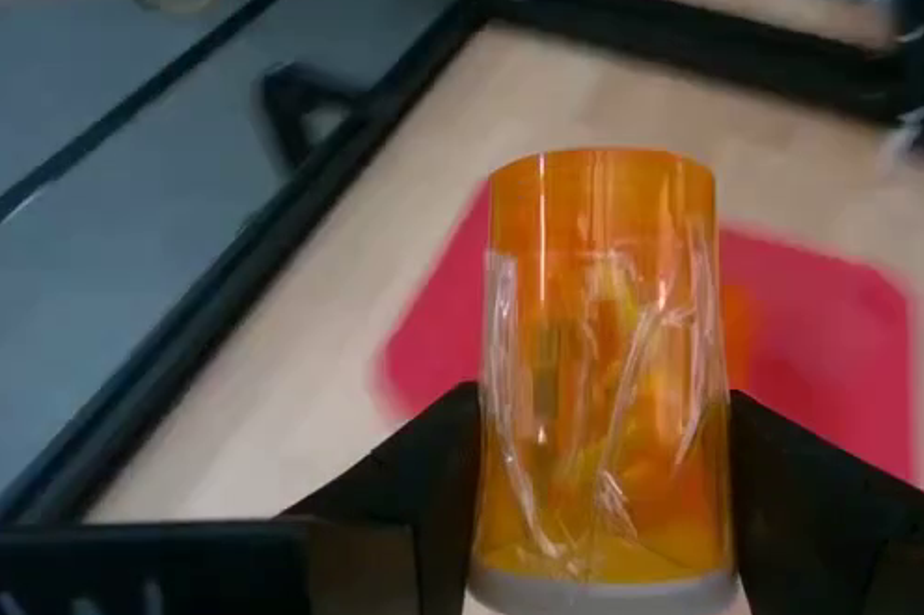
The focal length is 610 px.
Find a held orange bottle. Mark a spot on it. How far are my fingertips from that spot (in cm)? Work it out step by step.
Where the fingertips would meet: at (609, 419), depth: about 11.0 cm
Held orange bottle: at (600, 362), depth: about 8.8 cm
Forward = object depth - fingertip depth = 8.8 - 11.0 = -2.2 cm
Right of the fingertips: about -0.3 cm
Down from the fingertips: about -1.2 cm
Total distance = sqrt(forward^2 + right^2 + down^2) = sqrt((-2.2)^2 + (-0.3)^2 + (-1.2)^2) = 2.5 cm
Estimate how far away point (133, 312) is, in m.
1.234
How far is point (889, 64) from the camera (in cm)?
42.3
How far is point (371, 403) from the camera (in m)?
0.269
